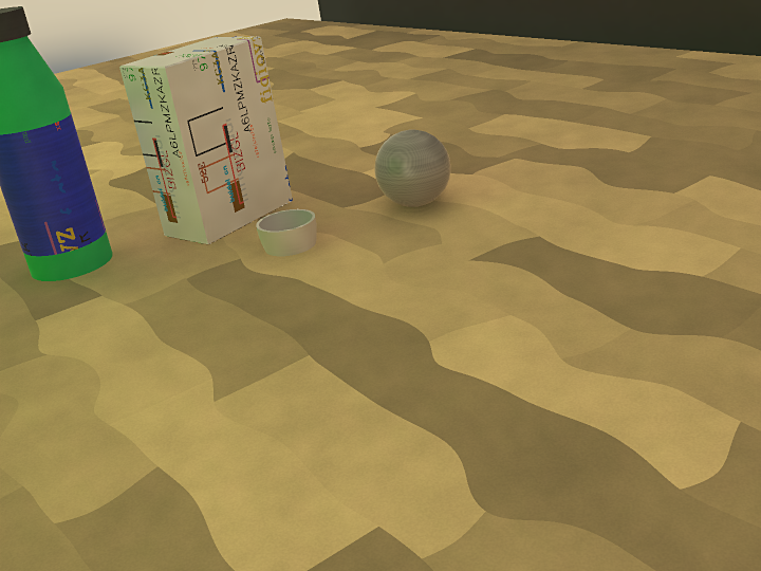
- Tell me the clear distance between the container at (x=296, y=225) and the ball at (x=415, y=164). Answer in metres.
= 0.042
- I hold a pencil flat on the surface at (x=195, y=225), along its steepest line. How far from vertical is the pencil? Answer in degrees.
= 0
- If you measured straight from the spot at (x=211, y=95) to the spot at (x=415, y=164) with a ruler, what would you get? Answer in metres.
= 0.116
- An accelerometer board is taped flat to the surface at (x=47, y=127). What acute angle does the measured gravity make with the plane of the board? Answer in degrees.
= 1
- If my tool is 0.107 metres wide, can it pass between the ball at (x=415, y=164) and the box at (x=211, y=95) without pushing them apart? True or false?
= False
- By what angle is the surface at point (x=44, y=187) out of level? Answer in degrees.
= 90
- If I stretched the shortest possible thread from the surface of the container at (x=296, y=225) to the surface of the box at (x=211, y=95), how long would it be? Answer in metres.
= 0.032
